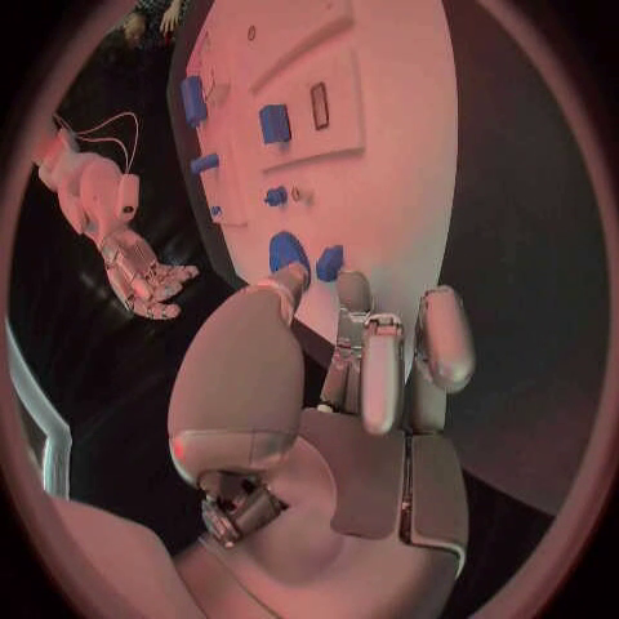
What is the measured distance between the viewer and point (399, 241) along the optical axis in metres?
0.11

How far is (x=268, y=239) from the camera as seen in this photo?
0.22m

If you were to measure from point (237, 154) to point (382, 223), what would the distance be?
185 millimetres

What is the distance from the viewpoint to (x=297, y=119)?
0.337 ft

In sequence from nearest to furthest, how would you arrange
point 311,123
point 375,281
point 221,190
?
point 311,123 → point 375,281 → point 221,190

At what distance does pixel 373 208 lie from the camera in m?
0.11

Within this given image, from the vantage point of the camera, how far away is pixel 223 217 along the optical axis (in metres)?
0.27

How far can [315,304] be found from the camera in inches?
8.34

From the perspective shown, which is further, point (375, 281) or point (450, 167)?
point (375, 281)

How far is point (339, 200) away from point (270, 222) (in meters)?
0.11

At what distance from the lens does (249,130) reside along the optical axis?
14.1 cm

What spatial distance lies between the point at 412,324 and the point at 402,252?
4.8 cm

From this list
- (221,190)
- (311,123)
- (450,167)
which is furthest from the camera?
(221,190)

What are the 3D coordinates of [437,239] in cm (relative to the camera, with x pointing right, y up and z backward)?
(7.7, 3.5, -8.8)

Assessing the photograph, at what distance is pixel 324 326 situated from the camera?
219 millimetres

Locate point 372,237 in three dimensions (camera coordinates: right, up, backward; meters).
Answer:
(0.044, 0.043, -0.121)

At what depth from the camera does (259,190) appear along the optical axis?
182mm

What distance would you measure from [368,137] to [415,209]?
47 mm

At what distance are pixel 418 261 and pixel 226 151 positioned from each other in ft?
0.83

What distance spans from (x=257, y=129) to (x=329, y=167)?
0.299 ft

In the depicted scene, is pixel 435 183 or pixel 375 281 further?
pixel 375 281

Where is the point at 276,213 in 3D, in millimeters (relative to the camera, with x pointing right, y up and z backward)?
(-40, 87, -184)
